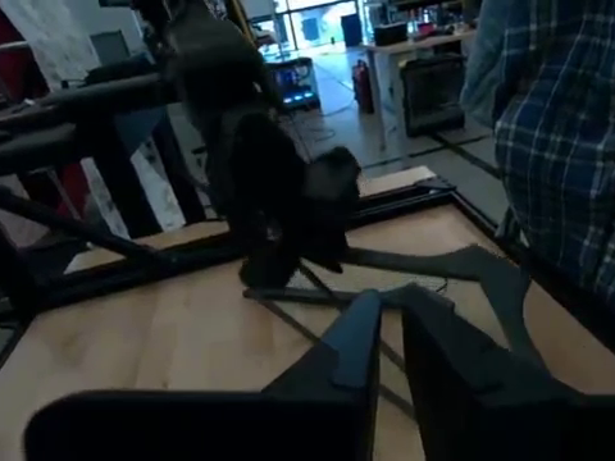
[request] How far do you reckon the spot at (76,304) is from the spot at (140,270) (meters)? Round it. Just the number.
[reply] 0.11
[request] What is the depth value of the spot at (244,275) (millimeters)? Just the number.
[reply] 419
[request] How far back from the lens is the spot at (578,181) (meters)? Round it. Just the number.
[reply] 0.38
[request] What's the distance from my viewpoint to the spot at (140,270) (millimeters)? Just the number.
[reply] 728
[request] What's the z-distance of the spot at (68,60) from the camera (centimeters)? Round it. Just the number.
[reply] 217
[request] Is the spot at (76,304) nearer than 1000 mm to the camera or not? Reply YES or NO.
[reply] YES
